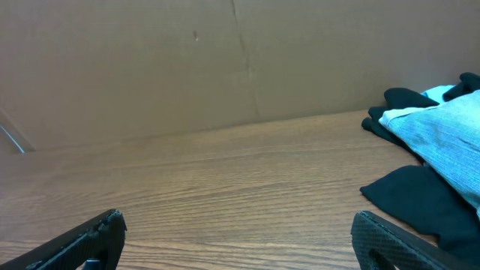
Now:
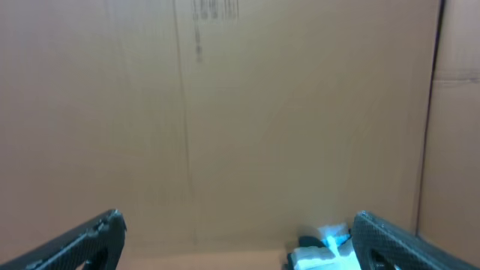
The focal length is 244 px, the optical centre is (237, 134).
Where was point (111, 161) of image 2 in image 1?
[150, 29]
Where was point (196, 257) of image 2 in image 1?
[258, 130]
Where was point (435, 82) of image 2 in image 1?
out of view
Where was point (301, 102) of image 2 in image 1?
out of view
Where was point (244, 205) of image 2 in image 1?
[310, 65]
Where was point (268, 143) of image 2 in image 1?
out of view
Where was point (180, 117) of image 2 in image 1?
out of view
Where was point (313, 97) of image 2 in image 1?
out of view
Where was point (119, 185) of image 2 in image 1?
[165, 58]
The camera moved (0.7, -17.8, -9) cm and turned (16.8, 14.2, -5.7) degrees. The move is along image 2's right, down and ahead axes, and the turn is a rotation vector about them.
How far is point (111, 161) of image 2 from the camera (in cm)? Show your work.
Match in image 1: (150, 29)
Lens distortion: small
With the camera's turn undone = (150, 29) rotated by (-16.8, -14.2, 5.7) degrees = (93, 88)
Disparity in y = 88 - 161 = -73 px
Pixels from centre = 88 - 134 = -46 px
Depth = (focal length × move down - pixels from centre × move ahead) / disparity = (244 × (-17.8) - (-46) × (-9)) / (-73) = (-4343.2 - 414) / (-73) = -4757.2 / (-73) = 65.2 cm
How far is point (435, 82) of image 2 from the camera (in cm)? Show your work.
Match in image 1: out of view, so can't triangulate
Depth by eye ≈ 63.3 cm
